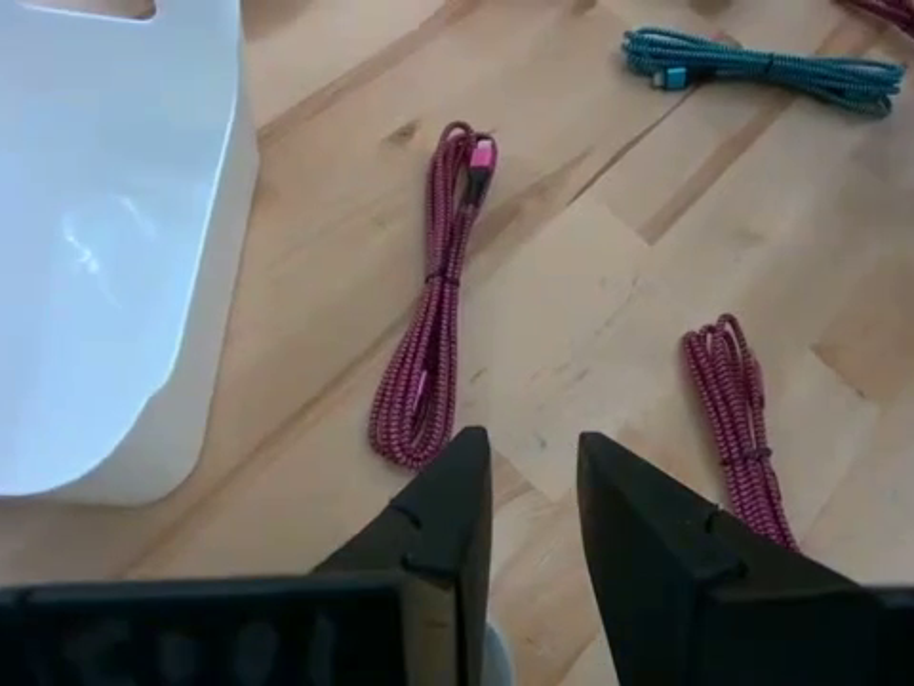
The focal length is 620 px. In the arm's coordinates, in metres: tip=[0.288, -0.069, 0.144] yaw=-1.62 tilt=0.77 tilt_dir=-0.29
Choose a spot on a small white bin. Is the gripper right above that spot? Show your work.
Small white bin: pixel (67, 161)
Where the gripper would land: (429, 537)
Error right in the picture ≈ -0.167 m
Error up in the picture ≈ 0.156 m
Picture right, in the arm's axes = (cos(yaw), sin(yaw)) = (cos(-1.62), sin(-1.62)) = (-0.049, -0.999)
Picture up, in the arm's axes = (-sin(yaw), cos(yaw)) = (0.999, -0.049)
Move = error right * picture right + error up * picture up = -0.167 * (-0.049, -0.999) + 0.156 * (0.999, -0.049) = (0.164, 0.159) m
New position = tip + move = (0.288, -0.069) + (0.164, 0.159) = (0.452, 0.090) m
Distance to move = sqrt(0.164^2 + 0.159^2) = 0.228 m
Lined up (within 0.02 m)? 0.228 >= 0.02, so no
